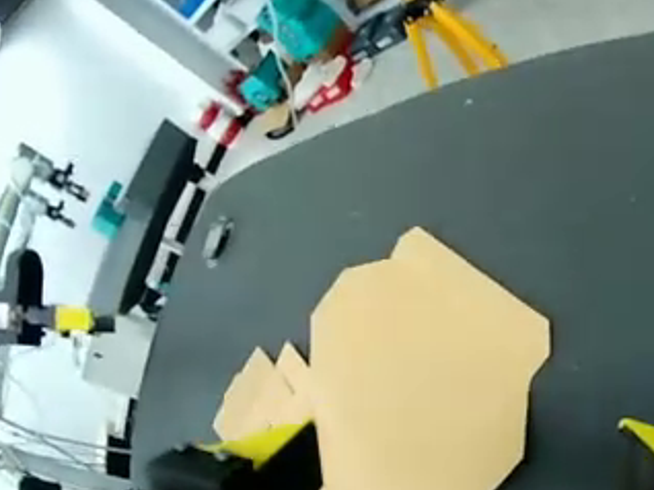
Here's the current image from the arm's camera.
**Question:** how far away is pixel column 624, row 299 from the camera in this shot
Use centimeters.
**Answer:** 22.6 centimeters.

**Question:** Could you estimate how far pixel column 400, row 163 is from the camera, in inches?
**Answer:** 18.8 inches.

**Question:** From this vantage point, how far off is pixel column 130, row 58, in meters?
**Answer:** 3.196 meters.

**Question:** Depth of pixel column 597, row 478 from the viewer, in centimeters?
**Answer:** 19.0 centimeters.

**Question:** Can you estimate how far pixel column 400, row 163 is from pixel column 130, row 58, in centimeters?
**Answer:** 360.7 centimeters.

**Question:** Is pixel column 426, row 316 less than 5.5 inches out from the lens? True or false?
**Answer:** False.

